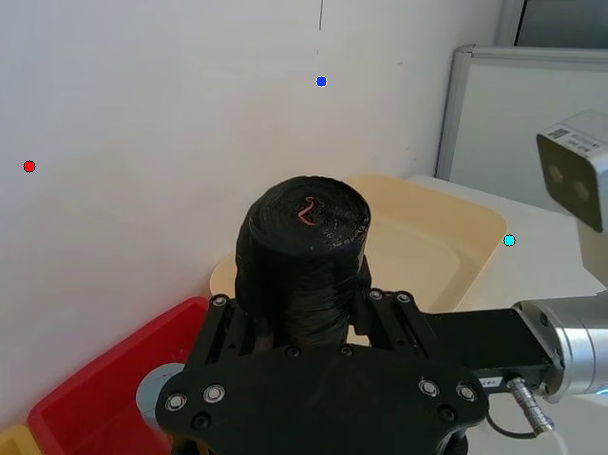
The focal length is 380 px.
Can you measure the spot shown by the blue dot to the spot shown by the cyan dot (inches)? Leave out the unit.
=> 15.2
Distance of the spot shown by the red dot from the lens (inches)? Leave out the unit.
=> 10.5
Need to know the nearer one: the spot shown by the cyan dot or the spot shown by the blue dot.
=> spot shown by the blue dot
